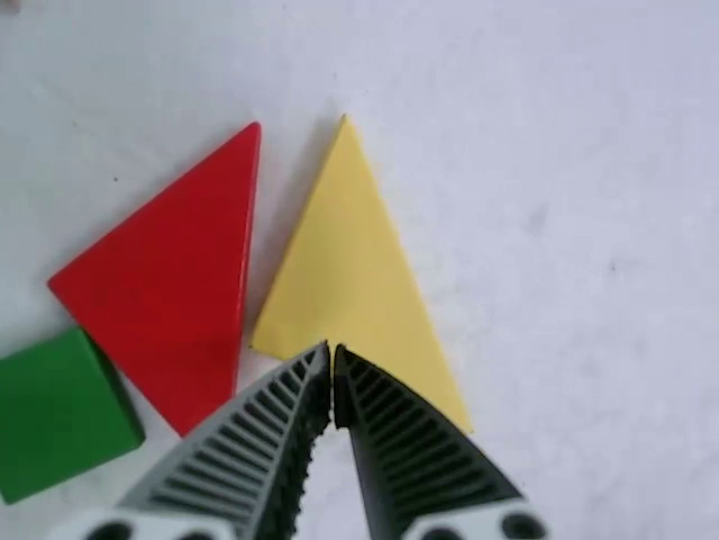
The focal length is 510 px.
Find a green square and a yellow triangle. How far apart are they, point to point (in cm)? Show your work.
Green square: at (55, 411), depth ~ 12.1 cm
Yellow triangle: at (353, 280), depth ~ 12.9 cm
Gap across the image ~ 7.6 cm
Depth gap = 12.9 - 12.1 = 0.8 cm
Straight-line distance = sqrt(gap across the image**2 + depth gap**2) = sqrt(7.6**2 + 0.8**2) = 7.6 cm
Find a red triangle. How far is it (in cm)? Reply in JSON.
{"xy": [169, 293], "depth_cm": 12.5}
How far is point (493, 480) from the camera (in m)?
0.086
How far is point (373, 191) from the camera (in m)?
0.128
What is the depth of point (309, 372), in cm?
11.1
